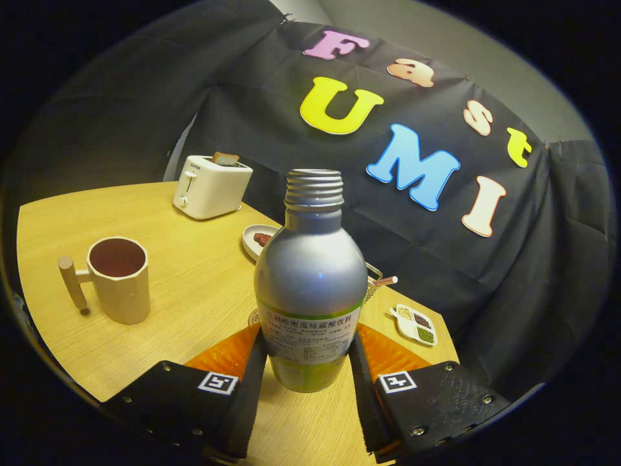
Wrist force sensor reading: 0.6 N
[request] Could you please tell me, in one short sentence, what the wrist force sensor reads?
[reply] The wrist force sensor reads 0.6 N.
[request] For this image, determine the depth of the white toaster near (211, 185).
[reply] Maybe 0.474 metres.
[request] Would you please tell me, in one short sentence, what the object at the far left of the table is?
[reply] It is a beige mug with a handle.
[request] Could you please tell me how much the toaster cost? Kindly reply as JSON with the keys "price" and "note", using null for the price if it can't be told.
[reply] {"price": null, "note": "The price of the toaster can't be told from the photo."}
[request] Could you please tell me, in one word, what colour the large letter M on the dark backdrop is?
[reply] Blue
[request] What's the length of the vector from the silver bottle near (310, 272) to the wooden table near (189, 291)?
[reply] It's about 0.297 metres.
